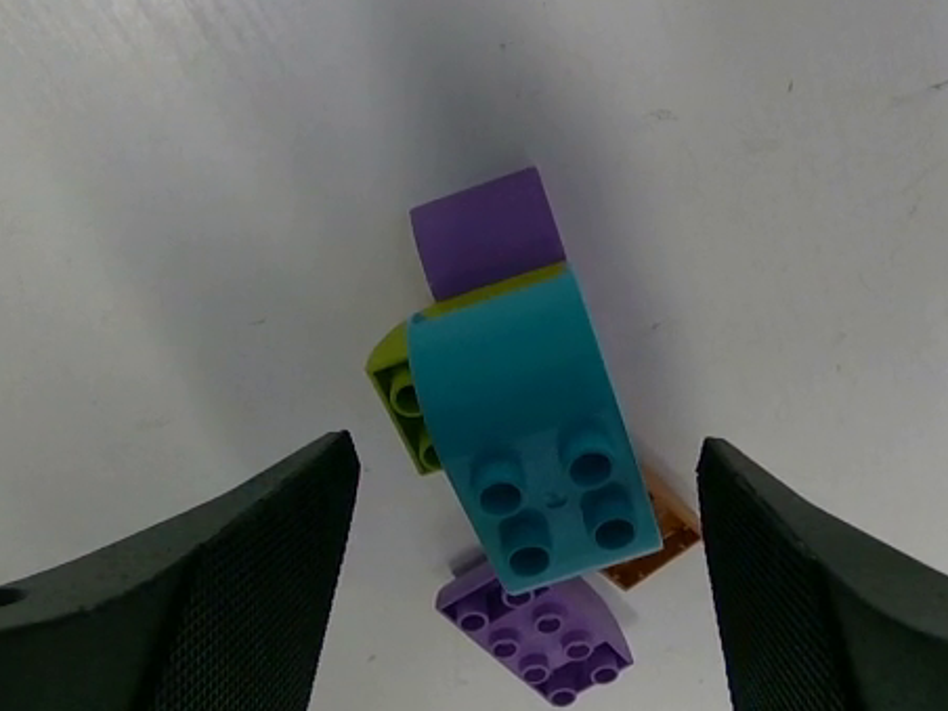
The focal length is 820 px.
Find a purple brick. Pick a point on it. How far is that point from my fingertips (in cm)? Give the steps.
Where the fingertips would meet: pixel (522, 449), depth ≈ 14.9 cm
Purple brick: pixel (481, 235), depth ≈ 18.7 cm
Ahead = object depth - fingertip depth = 18.7 - 14.9 = 3.8 cm
Right of the fingertips ≈ -1.1 cm
Down from the fingertips ≈ -4.4 cm
Straight-line distance = √(ahead² + right² + down²) = √(3.8² + (-1.1)² + (-4.4)²) = 5.9 cm
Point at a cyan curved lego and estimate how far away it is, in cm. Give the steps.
Position in the image: (519, 403)
Edge pixels: (485, 301), (574, 574)
Apparent span = √((574 - 485)² + (574 - 301)²) = 287 px
Real span ≈ 5.2 cm
Distance = focal length · real span / apparent span = 820 · 5.2 / 287 = 14.9 cm
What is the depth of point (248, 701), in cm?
10.1
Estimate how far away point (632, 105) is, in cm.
18.6
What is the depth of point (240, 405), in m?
0.213
